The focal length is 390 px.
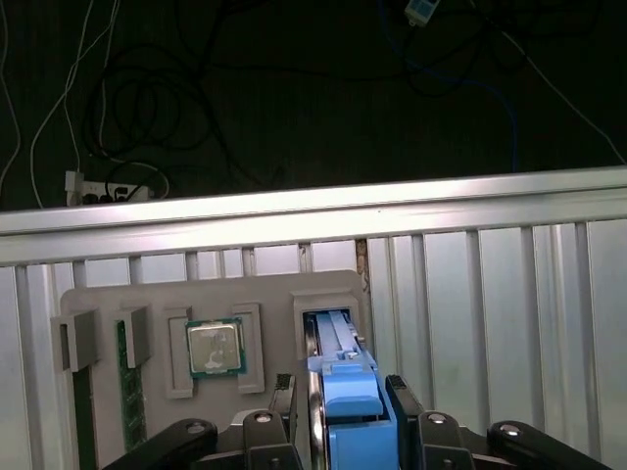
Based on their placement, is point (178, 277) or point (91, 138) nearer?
point (178, 277)

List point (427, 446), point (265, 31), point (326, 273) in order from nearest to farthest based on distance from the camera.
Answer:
point (427, 446) < point (326, 273) < point (265, 31)

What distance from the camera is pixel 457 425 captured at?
0.102 metres

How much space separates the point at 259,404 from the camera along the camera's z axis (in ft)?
0.873

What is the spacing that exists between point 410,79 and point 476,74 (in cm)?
19.3

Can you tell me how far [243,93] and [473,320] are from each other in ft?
3.260

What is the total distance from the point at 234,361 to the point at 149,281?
0.273 feet

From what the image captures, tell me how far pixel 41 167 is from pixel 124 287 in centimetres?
108.3

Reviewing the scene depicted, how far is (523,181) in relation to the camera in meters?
0.275

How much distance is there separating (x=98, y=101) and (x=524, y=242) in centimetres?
119.0

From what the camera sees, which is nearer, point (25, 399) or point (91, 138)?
point (25, 399)

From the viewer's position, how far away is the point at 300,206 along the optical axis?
0.272 metres

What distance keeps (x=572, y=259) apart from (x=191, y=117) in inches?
40.95

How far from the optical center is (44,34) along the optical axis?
109.5 centimetres

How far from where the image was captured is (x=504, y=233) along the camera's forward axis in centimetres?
27.7

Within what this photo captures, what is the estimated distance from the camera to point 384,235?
0.275 meters

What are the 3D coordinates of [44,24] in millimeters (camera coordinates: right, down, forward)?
(-767, -615, 1095)

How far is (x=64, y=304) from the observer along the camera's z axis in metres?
0.263

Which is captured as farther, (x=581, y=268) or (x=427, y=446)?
(x=581, y=268)

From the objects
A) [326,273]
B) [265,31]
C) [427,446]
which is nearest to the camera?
[427,446]

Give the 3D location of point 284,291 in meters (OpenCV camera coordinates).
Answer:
(-0.020, 0.035, 0.267)

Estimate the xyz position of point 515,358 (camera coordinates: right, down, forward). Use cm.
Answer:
(14.6, 8.6, 27.7)

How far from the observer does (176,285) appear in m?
0.264
